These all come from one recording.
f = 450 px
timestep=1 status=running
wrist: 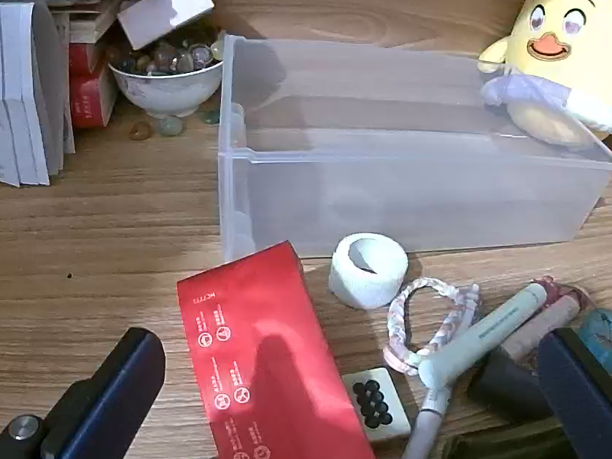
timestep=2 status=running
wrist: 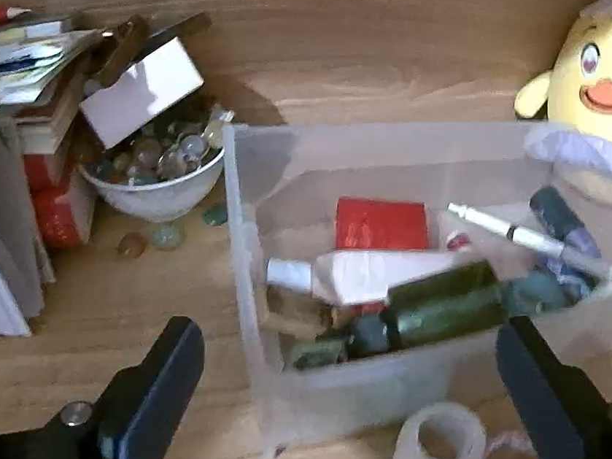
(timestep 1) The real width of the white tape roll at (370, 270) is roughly 39 mm.
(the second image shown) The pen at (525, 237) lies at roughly 289 mm from the camera.
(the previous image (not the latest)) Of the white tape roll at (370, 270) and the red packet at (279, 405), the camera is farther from the white tape roll.
